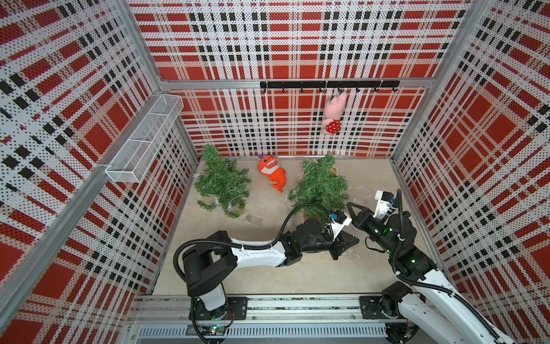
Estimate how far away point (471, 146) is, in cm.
75.9
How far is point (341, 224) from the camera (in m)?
0.641
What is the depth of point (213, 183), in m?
0.806
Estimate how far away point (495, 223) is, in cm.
67.6
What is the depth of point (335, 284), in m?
0.798
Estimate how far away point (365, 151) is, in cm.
125.7
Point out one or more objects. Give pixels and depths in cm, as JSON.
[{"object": "green christmas tree wooden base", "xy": [224, 184], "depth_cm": 77.6}, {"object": "pink plush pig toy", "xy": [334, 108], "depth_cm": 94.3}, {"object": "red plush monster toy", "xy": [269, 166], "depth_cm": 108.8}]
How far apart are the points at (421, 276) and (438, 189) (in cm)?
57.1
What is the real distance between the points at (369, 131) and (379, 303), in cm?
82.3
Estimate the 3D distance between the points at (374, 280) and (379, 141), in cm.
74.7
